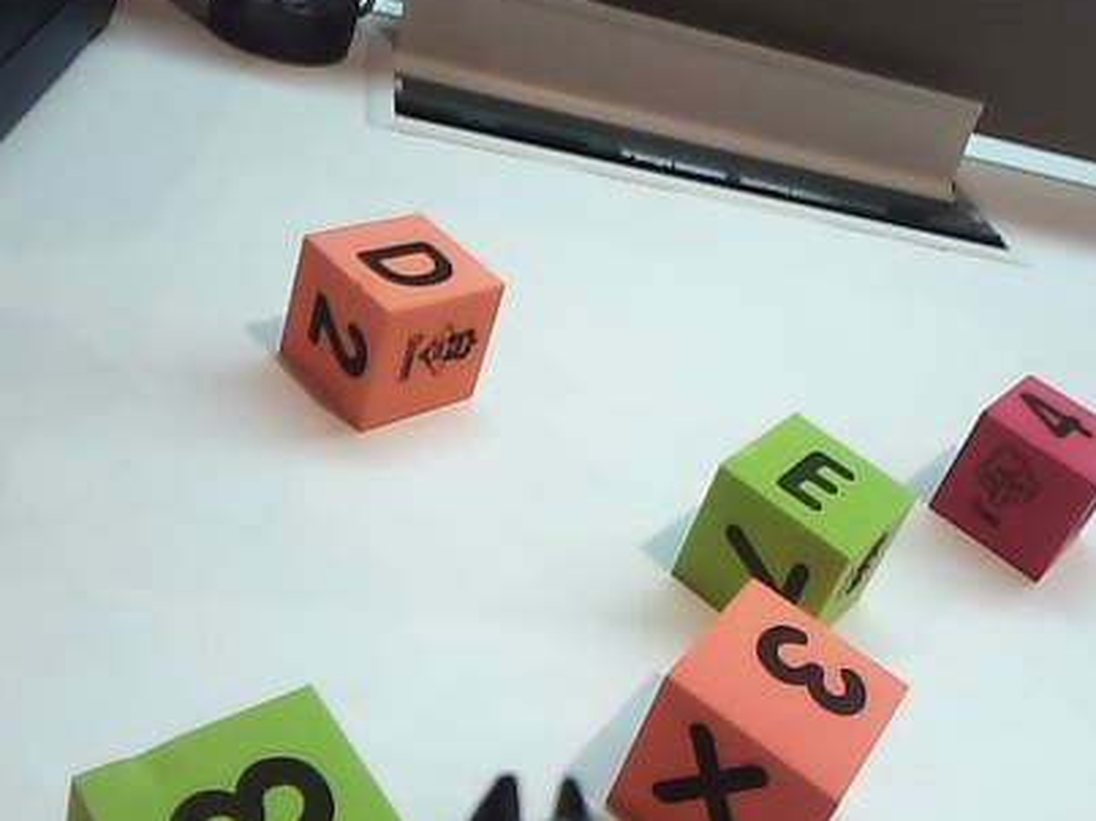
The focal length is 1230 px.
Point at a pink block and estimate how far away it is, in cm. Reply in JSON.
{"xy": [1040, 463], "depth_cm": 46.2}
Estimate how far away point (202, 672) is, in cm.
32.4
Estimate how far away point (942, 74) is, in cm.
81.1
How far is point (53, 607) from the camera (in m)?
0.326
